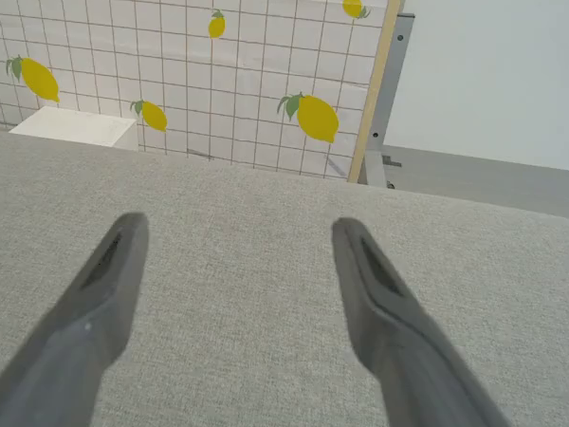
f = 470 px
The distance from the camera to the surface at 107,84 comes out to 923 mm.
The distance from the camera to the surface at 373,140 comes out to 1116 mm.
The distance from the camera to the surface at 229,110 comes out to 928 mm.
The distance from the camera to the surface at 134,83 comes out to 917 mm.
The distance from the camera to the surface at 398,82 comes out to 1040 mm.
